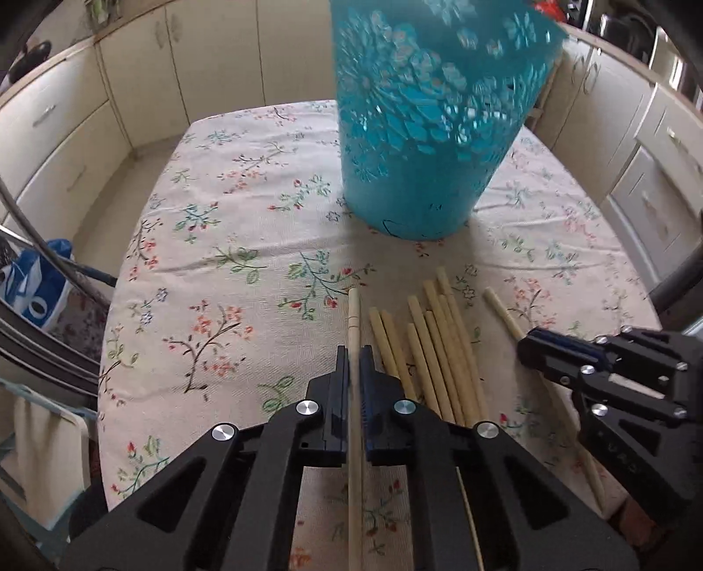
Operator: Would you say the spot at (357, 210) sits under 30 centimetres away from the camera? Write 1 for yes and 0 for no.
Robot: 1
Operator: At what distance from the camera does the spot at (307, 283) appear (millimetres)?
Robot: 155 millimetres
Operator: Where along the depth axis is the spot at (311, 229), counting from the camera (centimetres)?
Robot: 18 centimetres
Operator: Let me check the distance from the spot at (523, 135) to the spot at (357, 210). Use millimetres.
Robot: 326 millimetres
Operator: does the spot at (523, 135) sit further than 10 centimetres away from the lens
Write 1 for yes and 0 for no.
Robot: 1
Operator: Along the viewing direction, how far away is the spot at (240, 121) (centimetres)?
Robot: 26 centimetres
